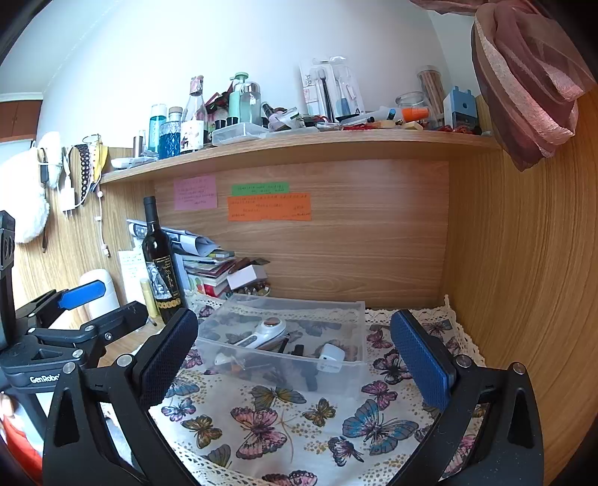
Operator: Which is the far one, the wine bottle at pixel [156, 248] or the orange note?
Robot: orange note
